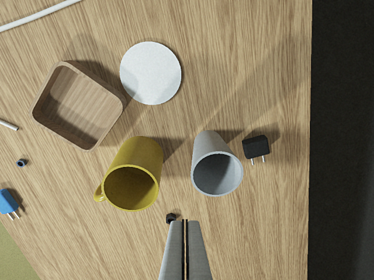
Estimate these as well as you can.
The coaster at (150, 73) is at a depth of 326 mm.
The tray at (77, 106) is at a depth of 342 mm.
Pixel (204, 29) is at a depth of 309 mm.
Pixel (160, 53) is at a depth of 316 mm.
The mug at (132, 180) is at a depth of 371 mm.
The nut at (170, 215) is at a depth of 424 mm.
